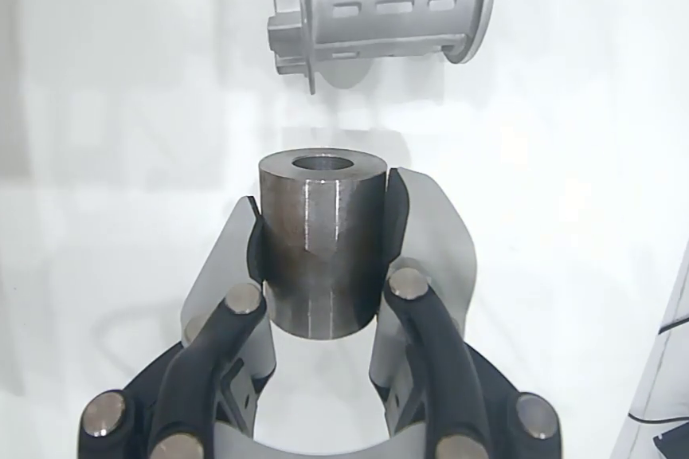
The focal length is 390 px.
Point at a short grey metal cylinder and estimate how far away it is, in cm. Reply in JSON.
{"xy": [322, 199], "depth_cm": 10.0}
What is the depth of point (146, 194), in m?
0.179
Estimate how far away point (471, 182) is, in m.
0.165
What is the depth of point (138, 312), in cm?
19.3
